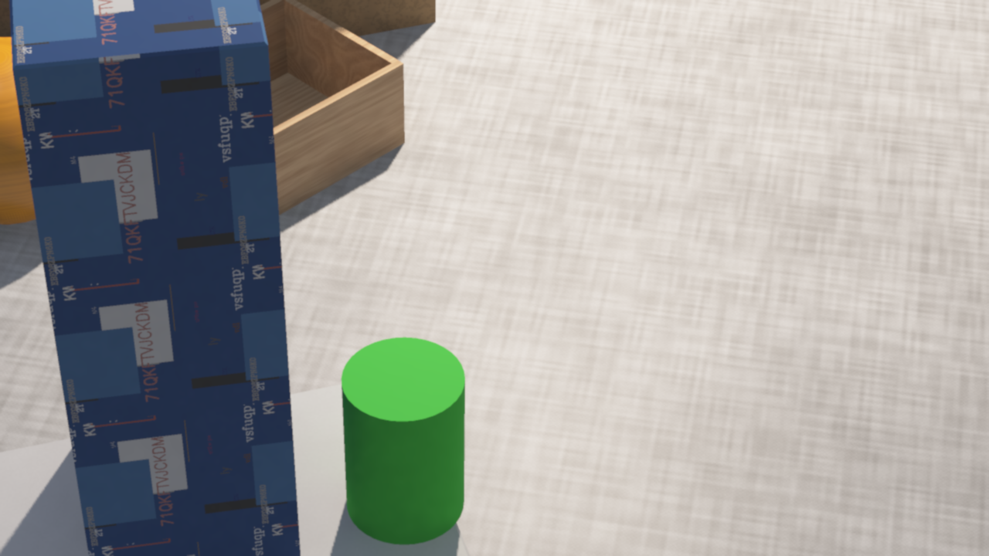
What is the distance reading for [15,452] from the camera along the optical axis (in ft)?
2.33

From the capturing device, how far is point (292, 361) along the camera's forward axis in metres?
0.89

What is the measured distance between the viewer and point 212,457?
640 mm

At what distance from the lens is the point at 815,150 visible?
1.01 m

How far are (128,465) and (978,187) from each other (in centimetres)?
49.2

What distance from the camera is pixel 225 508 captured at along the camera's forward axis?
25.79 inches

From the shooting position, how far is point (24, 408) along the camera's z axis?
0.86 metres

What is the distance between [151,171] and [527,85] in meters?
0.49

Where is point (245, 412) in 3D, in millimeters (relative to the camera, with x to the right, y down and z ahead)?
(-73, 40, 631)

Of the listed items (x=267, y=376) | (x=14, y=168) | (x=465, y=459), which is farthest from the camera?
(x=14, y=168)

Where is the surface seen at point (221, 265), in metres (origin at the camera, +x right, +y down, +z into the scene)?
(-0.076, -0.004, 0.594)

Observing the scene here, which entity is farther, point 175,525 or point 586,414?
point 586,414

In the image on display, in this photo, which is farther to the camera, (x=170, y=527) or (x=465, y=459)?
(x=465, y=459)

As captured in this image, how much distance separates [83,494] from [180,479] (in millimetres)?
29

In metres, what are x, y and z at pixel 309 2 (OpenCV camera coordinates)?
(-0.091, -0.135, 1.051)

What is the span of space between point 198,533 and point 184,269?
106mm

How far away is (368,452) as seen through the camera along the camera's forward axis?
0.66 m

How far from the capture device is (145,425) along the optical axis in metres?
0.63

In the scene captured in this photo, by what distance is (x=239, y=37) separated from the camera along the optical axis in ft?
1.81

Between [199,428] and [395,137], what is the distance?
1.263 ft

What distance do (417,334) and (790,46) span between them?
0.932ft

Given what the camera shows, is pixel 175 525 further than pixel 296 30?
No

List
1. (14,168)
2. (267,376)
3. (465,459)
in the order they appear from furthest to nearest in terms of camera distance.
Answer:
1. (14,168)
2. (465,459)
3. (267,376)
